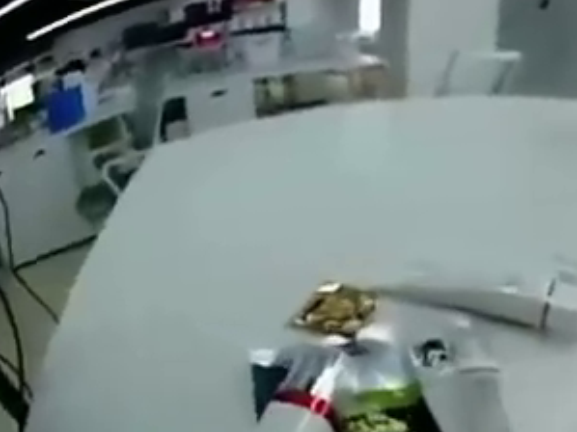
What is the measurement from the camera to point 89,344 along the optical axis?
375mm

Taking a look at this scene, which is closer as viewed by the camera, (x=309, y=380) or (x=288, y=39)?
(x=309, y=380)

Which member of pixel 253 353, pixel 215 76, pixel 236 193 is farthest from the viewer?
pixel 215 76

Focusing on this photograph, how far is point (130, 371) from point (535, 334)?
0.349 metres

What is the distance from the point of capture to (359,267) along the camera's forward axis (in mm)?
397

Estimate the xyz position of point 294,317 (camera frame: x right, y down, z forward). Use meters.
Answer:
(0.004, 0.086, 0.347)

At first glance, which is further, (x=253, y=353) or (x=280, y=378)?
(x=253, y=353)

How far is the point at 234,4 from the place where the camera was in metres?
4.599

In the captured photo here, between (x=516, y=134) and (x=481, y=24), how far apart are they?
7.522 feet

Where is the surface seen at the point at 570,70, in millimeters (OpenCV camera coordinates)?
(1968, -1239, 2430)

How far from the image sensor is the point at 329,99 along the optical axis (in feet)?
15.408

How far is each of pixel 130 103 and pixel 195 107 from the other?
0.552 meters

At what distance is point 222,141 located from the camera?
0.958 m

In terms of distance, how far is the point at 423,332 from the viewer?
11.75 inches

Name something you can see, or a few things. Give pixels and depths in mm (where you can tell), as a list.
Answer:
- white table (396, 180): 580 mm
- long white tube (496, 297): 289 mm
- clear tube (473, 429)
- red band (305, 402)

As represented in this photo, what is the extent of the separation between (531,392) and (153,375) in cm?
30.1

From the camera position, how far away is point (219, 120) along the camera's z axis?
2339 millimetres

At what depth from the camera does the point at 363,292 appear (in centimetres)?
35.9
